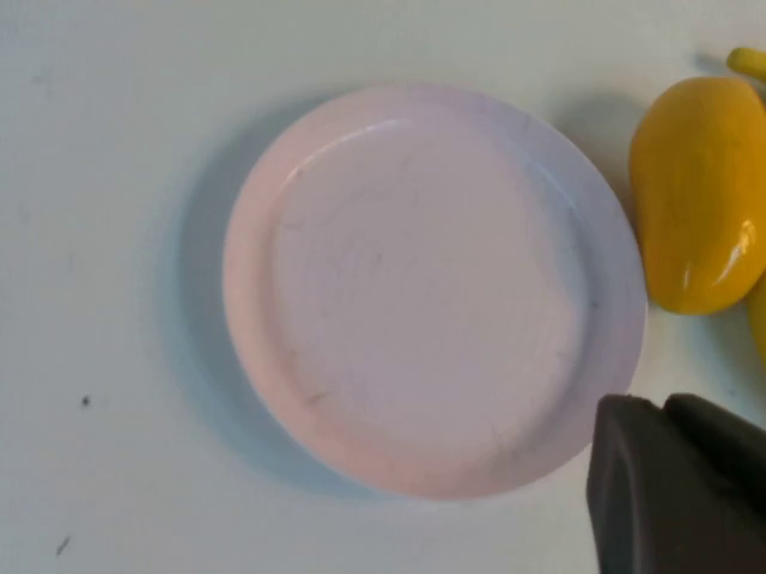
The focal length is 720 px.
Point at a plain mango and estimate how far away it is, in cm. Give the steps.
Pixel: (700, 191)
Edges: (697, 78), (697, 313)
Apparent size = 313 − 78 = 235 px
True size ≈ 10.6 cm
Distance from the camera = focal length × true size / apparent size = 720 × 10.6 / 235 = 32.5 cm
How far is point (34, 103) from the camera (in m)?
0.327
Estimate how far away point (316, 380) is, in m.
0.303
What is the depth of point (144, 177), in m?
0.323
